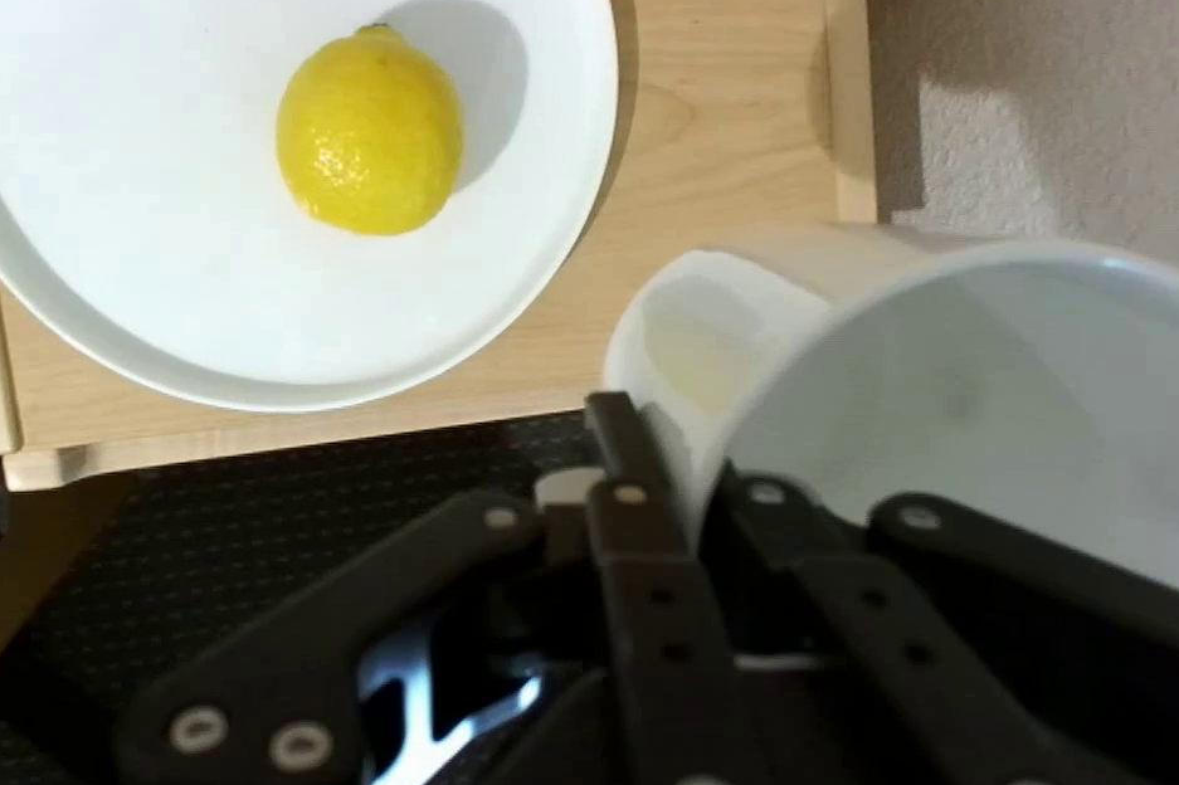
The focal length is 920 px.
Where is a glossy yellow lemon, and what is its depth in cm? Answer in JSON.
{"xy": [366, 122], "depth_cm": 31.0}
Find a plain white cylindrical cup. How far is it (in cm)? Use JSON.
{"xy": [1027, 378], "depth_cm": 17.8}
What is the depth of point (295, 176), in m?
0.322
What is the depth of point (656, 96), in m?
0.381
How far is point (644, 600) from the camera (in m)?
0.096
